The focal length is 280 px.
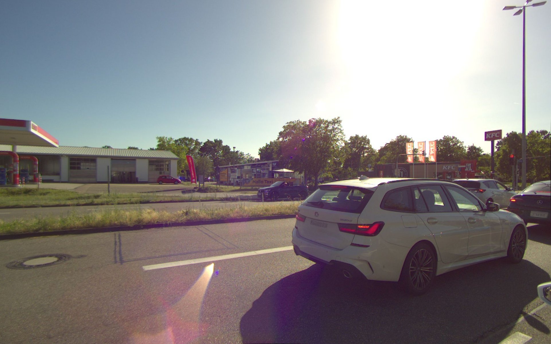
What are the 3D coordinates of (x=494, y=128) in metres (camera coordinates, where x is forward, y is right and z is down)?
(78.22, 60.90, -11.75)

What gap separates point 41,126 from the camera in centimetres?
3064

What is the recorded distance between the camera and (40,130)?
100ft

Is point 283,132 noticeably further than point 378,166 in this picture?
No

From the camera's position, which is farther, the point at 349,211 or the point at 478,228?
the point at 478,228

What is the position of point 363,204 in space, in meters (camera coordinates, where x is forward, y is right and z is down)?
(3.44, 1.08, 0.38)

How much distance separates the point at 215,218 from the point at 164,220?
1491mm

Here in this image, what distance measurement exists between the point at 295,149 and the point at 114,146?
149ft

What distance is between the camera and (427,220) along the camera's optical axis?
12.3 ft

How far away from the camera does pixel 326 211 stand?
3.65 meters

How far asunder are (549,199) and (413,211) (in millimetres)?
6564

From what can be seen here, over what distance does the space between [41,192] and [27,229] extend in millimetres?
18646

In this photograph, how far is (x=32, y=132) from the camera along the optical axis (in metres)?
28.9

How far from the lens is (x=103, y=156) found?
4927 centimetres

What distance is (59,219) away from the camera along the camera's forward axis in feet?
23.6

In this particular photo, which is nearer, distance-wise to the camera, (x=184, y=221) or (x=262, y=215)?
(x=184, y=221)

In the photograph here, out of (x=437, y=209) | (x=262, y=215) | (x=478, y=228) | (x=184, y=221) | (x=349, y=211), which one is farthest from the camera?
(x=262, y=215)

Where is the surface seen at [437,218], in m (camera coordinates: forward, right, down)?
(3.85, 2.22, 0.61)

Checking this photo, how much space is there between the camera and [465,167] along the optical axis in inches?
2631

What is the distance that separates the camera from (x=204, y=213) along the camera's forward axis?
8873mm

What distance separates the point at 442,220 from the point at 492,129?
3763 inches

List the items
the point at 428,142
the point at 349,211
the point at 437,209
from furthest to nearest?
the point at 428,142
the point at 437,209
the point at 349,211

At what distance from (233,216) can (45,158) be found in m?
50.6
